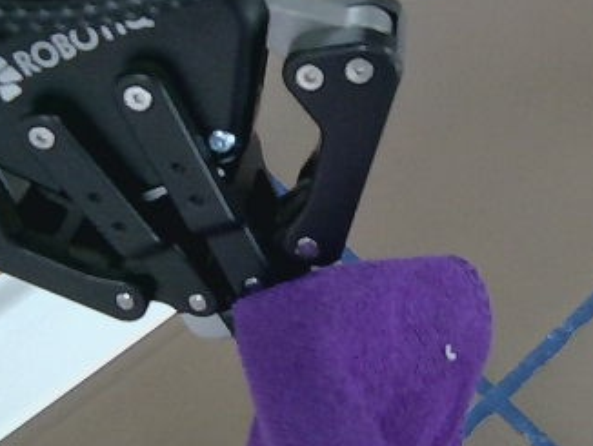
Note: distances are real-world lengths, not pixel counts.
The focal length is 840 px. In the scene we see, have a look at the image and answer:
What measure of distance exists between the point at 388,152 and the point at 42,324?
24.1 centimetres

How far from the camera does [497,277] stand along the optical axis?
497 mm

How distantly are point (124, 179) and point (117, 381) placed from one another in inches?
12.83

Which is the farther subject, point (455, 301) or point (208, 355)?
point (208, 355)

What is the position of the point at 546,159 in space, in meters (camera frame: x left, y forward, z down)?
(-0.162, 0.543, -0.041)

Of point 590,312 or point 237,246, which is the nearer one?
point 237,246

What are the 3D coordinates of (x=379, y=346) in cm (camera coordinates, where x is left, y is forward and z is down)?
(-1.5, 15.7, 2.3)

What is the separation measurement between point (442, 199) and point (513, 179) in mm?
48

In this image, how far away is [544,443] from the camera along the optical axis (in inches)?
17.43

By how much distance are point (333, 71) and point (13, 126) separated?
62 mm

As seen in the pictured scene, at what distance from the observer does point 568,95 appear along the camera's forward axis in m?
0.570

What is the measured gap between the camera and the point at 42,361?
0.482 m

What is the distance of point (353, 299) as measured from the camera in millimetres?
159

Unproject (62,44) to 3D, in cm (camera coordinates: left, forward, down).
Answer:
(4.1, 14.8, -3.1)

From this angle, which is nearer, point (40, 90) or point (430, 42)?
point (40, 90)

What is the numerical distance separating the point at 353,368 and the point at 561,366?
345mm

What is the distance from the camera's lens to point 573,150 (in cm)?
54.5

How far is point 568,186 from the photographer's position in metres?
0.530

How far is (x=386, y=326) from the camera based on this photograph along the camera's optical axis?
0.159 m

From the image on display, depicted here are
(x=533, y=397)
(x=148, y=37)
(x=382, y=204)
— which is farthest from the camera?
(x=382, y=204)

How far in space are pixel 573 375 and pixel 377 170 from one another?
0.575ft

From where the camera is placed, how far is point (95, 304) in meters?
0.198

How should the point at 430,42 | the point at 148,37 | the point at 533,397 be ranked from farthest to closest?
the point at 430,42, the point at 533,397, the point at 148,37
